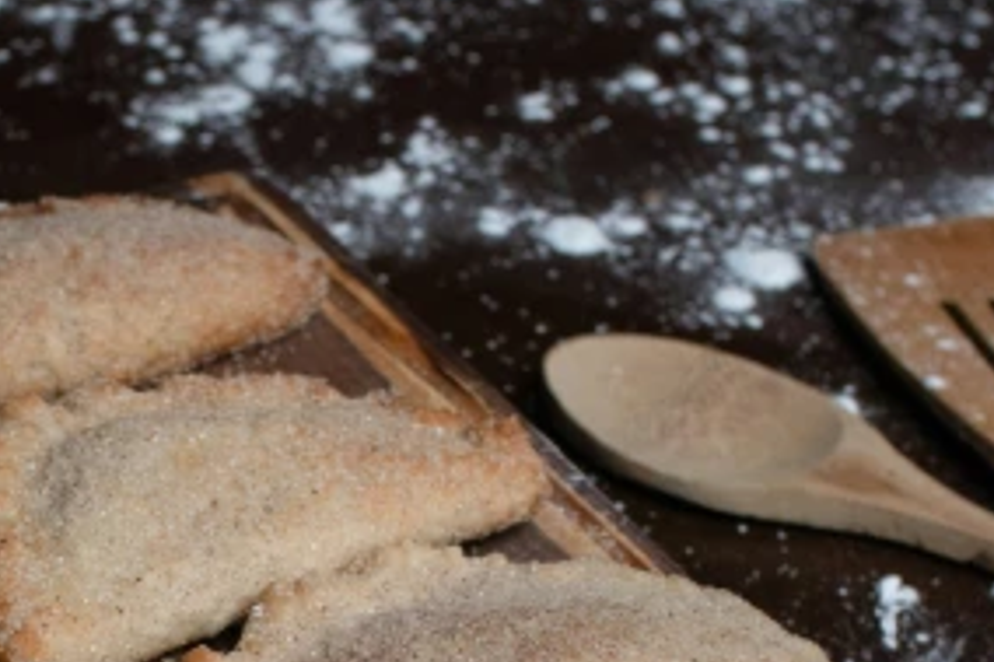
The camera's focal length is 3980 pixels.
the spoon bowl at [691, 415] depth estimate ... 0.822 m.
